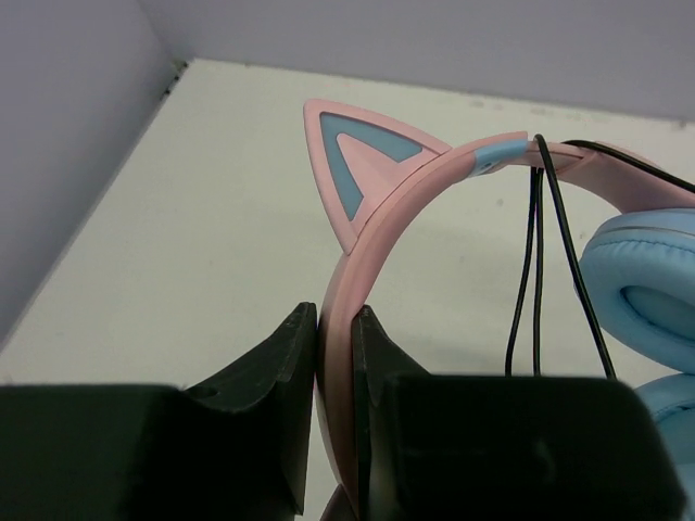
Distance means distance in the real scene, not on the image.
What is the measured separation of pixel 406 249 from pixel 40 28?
1.503 ft

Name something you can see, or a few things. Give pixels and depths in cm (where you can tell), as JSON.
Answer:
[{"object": "pink cat-eared headband", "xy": [380, 207], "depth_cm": 13.7}, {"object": "thin black cable", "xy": [540, 272]}]

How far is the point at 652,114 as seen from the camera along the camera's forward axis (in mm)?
497

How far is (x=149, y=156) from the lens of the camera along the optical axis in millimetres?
545

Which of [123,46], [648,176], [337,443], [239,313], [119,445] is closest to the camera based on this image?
[119,445]

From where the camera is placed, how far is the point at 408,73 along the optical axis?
1.788 ft

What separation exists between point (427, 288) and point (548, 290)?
0.387 feet

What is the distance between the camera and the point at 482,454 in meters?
0.031

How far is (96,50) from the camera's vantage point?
0.519 meters

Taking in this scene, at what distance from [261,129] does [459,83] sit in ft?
0.857

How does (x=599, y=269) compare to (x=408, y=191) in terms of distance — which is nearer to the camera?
(x=408, y=191)

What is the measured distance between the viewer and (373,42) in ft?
1.714

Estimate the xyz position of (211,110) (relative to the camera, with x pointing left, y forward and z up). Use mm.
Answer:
(189, 574, 212)

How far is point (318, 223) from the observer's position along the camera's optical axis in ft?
1.557

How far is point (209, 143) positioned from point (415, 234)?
295mm

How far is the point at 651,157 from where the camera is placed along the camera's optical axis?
47.3 cm

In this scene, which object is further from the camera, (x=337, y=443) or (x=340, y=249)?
(x=340, y=249)

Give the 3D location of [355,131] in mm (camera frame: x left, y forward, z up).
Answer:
(-2, 143, 45)
